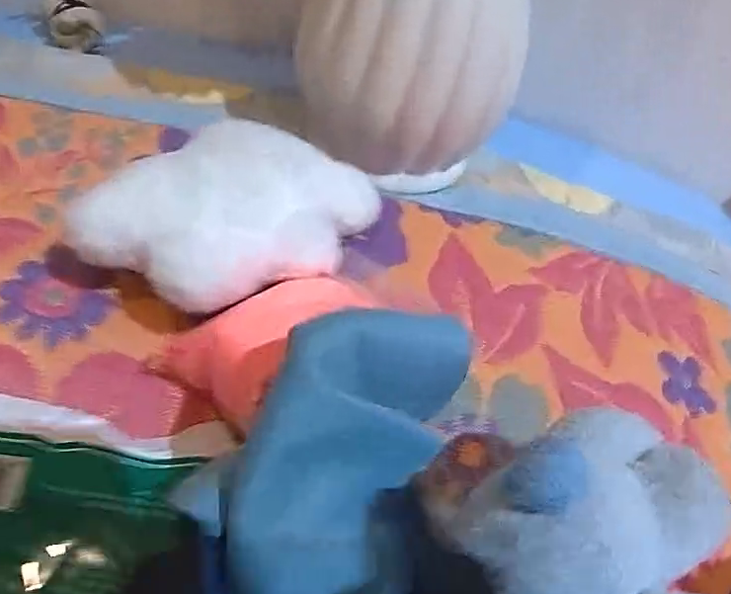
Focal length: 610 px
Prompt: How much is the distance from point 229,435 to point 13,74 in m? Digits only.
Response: 0.225

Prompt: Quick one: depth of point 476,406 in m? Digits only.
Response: 0.185

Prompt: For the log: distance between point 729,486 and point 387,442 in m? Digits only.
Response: 0.156

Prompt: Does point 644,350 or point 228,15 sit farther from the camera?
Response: point 228,15

